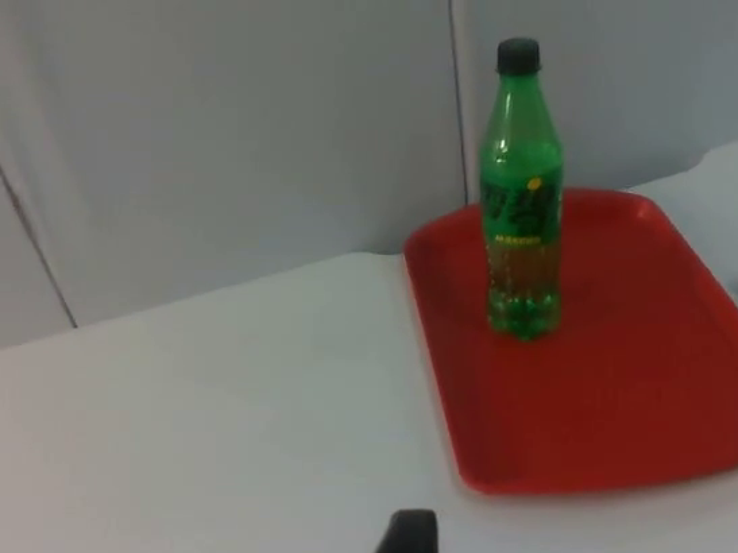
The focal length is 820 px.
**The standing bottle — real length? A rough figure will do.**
It measures roughly 24 cm.

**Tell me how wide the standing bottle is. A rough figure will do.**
It's about 6 cm across.

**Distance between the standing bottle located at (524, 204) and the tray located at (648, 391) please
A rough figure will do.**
17 cm or so.

